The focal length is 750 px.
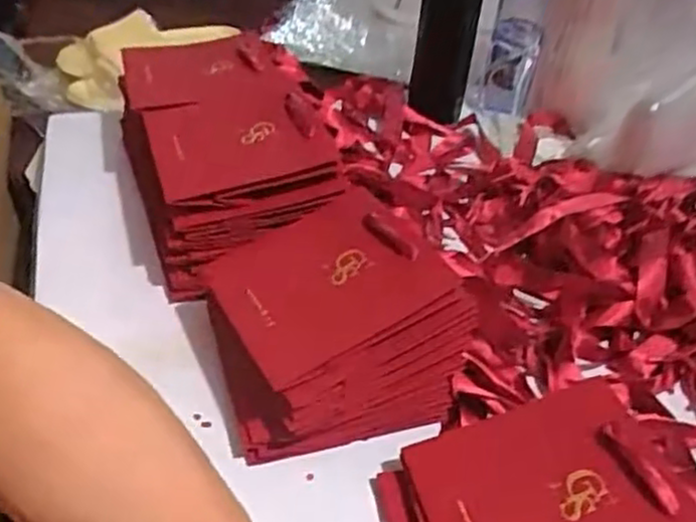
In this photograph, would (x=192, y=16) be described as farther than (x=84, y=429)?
Yes

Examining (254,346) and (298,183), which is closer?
(254,346)

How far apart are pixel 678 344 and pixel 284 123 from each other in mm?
357

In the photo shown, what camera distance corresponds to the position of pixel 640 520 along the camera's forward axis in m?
0.41

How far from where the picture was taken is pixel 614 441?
434mm

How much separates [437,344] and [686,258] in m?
0.24

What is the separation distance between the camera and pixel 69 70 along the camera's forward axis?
3.419 feet

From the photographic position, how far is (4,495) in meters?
0.27

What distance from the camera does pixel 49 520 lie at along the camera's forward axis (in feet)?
0.88

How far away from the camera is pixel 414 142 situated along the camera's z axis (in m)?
0.80

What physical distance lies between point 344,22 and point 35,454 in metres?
1.06

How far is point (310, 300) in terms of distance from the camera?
50.6cm

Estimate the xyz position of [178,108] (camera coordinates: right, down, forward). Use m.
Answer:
(-0.151, -0.136, 0.665)

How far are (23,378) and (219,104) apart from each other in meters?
0.44

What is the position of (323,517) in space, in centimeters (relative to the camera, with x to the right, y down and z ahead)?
(-1.6, 16.1, 46.9)

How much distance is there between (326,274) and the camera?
516 mm

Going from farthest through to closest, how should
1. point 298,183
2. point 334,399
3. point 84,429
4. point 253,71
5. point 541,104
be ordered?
point 541,104
point 253,71
point 298,183
point 334,399
point 84,429

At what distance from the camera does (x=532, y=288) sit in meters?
0.64

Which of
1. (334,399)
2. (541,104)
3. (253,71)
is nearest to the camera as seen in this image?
(334,399)

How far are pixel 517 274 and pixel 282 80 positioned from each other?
0.28m

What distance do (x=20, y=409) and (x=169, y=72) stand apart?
52.5 centimetres

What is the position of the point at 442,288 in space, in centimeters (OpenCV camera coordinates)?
(6.0, 1.7, 47.3)

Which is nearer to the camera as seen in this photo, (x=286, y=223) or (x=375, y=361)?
(x=375, y=361)
